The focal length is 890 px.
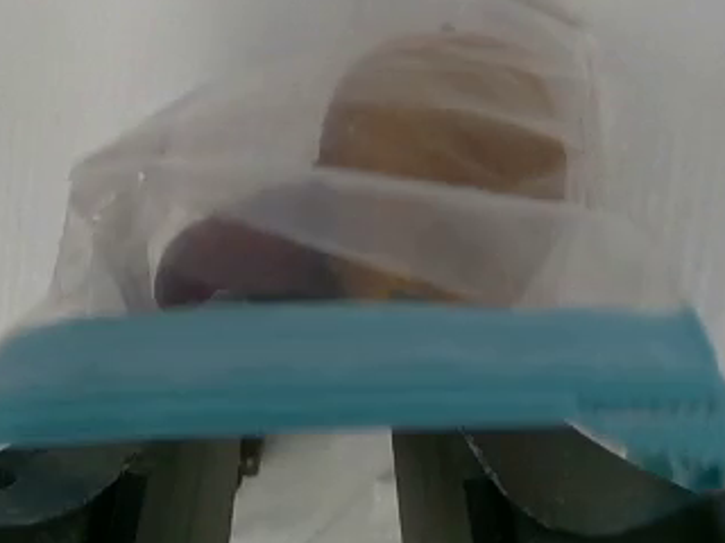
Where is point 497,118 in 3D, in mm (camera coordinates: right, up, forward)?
(34, 39, 225)

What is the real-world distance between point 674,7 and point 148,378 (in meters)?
0.170

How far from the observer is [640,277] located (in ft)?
0.726

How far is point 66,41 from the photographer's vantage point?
0.271 m

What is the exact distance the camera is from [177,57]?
0.258 meters

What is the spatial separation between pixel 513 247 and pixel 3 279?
168mm

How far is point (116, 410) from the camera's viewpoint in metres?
0.092

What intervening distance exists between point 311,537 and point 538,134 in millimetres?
131

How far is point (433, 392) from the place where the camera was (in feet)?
0.333

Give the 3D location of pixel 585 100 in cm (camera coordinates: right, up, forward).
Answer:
(5.6, 4.3, 22.2)

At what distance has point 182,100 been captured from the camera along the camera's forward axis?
25.9cm

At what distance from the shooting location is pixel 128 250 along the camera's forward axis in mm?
269

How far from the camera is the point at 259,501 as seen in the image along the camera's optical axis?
0.265m

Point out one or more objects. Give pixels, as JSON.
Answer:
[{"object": "blue zip strip", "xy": [318, 372]}]

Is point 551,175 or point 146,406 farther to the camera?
point 551,175

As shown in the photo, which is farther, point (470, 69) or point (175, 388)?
point (470, 69)

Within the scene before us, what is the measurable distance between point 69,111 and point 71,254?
0.045 metres

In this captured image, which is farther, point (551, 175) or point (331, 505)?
point (331, 505)
